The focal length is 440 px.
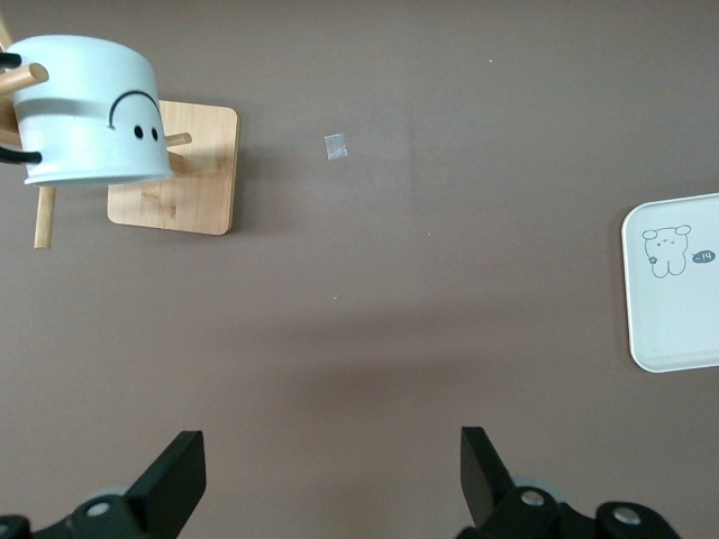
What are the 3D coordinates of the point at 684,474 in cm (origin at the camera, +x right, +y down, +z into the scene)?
(42.9, 26.7, 57.6)

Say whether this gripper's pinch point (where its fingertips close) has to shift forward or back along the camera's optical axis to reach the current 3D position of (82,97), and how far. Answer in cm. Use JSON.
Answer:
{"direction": "forward", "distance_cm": 10.2}

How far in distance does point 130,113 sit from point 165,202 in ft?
0.919

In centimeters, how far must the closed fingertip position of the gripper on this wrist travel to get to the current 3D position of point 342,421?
44.1

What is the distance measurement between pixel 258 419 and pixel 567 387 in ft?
1.354

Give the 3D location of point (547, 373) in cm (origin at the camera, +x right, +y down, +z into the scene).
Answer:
(24.1, 12.9, 56.7)

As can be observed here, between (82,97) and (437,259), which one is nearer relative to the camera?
(82,97)

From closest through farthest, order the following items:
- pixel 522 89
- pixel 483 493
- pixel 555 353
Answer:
pixel 483 493 < pixel 522 89 < pixel 555 353

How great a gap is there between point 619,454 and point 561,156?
400 millimetres

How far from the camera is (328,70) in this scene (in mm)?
533

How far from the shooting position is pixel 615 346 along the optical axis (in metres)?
0.559

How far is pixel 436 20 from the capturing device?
522 mm

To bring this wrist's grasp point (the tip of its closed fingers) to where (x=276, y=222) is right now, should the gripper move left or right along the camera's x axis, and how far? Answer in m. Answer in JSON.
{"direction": "left", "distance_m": 0.100}

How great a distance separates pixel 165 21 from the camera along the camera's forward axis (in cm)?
53.2

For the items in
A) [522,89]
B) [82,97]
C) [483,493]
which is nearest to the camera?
[483,493]

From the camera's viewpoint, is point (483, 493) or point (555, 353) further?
point (555, 353)

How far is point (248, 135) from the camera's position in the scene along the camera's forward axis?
54.5cm

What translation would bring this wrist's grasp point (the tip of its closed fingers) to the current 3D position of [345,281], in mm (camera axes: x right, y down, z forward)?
(-12, -53, 398)

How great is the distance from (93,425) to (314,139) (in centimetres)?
49.1

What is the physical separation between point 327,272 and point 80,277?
0.330m

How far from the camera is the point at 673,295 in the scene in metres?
0.548

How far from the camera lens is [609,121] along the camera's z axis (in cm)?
52.8

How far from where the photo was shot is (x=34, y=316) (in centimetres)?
58.2

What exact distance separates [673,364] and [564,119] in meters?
0.344

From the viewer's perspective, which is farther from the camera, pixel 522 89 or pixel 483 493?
pixel 522 89

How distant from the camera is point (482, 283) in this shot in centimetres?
55.6

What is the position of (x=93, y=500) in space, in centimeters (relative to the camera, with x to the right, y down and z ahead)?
(-6.6, 5.6, 10.6)
